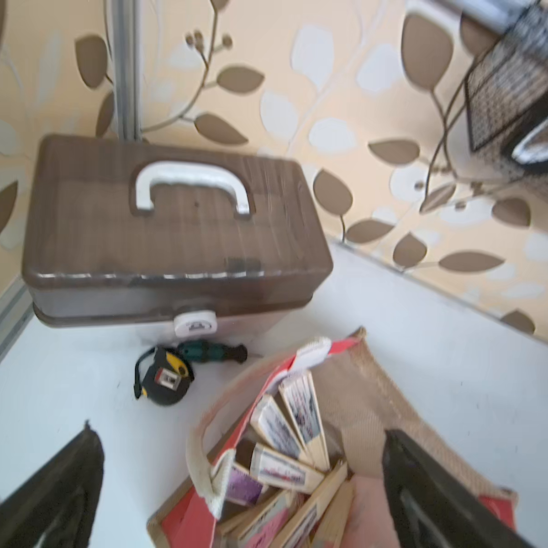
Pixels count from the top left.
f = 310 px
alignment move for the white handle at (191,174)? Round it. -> 6cm to the left / 3cm up
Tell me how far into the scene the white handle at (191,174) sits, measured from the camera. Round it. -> around 34cm
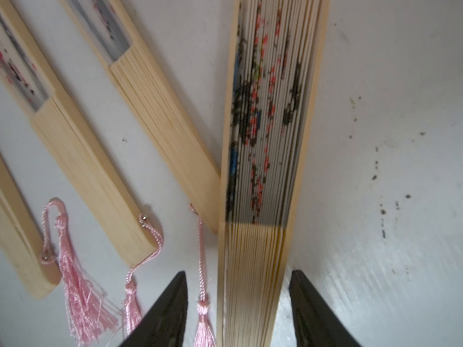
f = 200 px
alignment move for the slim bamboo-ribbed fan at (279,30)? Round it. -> 2cm to the right / 10cm up
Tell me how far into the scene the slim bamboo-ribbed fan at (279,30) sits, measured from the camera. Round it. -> around 9cm
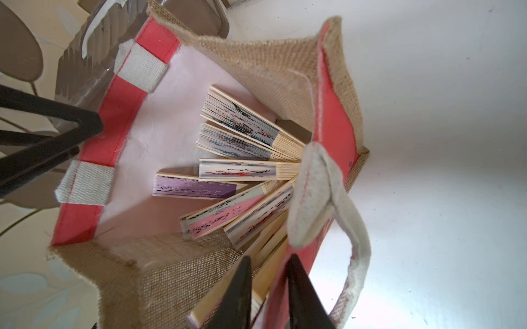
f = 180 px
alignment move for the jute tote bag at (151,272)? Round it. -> 12cm to the left / 9cm down
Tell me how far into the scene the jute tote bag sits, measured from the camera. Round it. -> around 18cm
